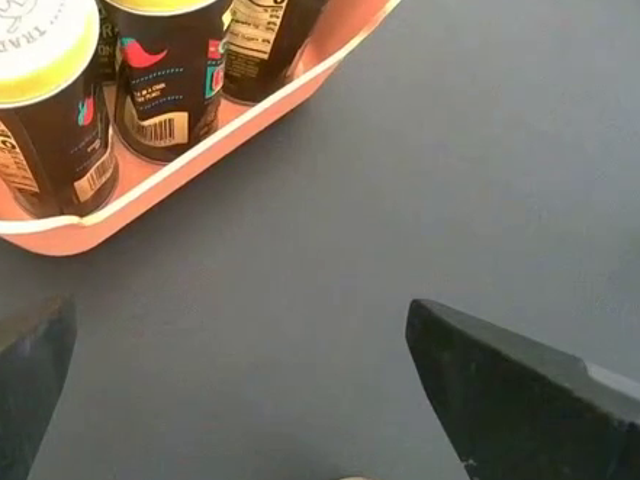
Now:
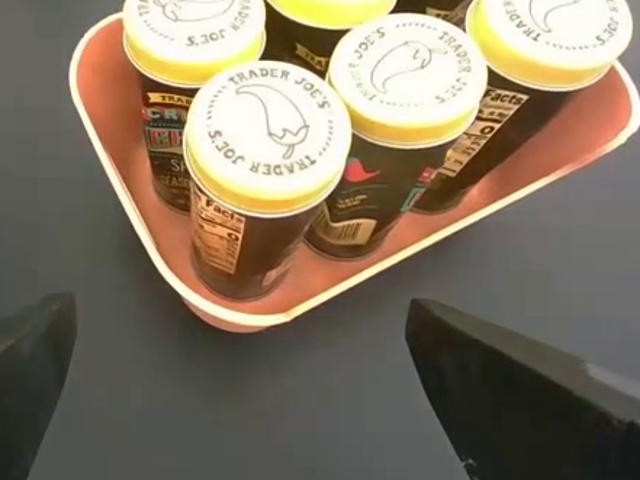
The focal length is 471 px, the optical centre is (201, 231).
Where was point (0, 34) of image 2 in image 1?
out of view
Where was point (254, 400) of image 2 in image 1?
[97, 321]
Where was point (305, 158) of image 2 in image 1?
[34, 30]
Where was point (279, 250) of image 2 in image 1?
[70, 152]
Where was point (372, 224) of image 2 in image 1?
[184, 117]
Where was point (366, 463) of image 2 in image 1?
[215, 358]
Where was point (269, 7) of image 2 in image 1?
out of view
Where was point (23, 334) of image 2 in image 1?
on the gripper
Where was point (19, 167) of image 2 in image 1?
out of view
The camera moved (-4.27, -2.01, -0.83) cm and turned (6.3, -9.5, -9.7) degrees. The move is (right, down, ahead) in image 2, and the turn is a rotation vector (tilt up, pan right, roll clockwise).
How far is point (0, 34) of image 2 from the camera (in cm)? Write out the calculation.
Match in image 1: out of view, so can't triangulate
Depth ≈ 30.2 cm
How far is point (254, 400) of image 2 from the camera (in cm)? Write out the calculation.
Match in image 1: (97, 321)
Lens distortion: small
Corrected for the turn = (97, 321) rotated by (-6.3, 9.5, 9.7) degrees = (157, 360)
Shift in x = 157 - 254 = -97 px
Pixels from centre = 157 - 201 = -44 px
Depth = (focal length * move right - pixels from centre * move ahead) / shift = (471 * (-4.27) - (-44) * (-0.83)) / (-97) = (-2011.17 - 36.52) / (-97) = -2047.69 / (-97) = 21.1 cm
